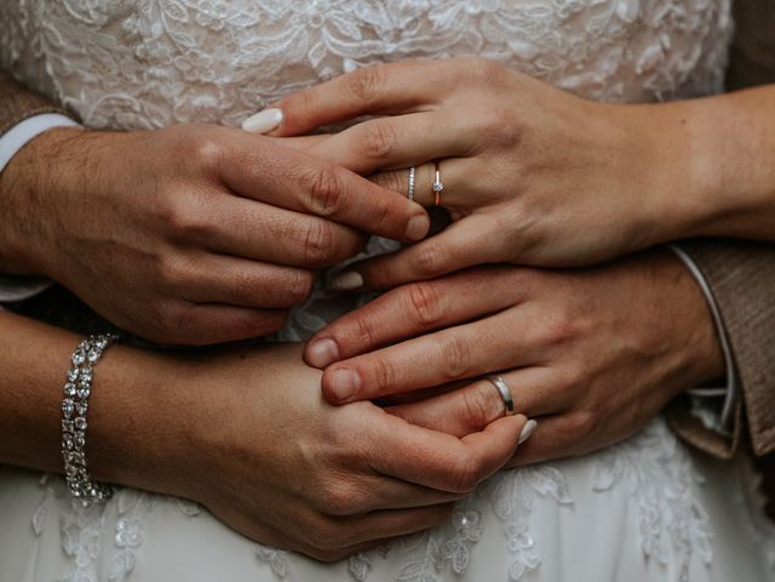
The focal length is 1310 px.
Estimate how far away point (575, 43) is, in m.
0.535
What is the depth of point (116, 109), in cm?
54.7
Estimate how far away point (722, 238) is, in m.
0.589
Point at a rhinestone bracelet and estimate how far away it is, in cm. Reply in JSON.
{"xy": [79, 420], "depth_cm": 53.3}
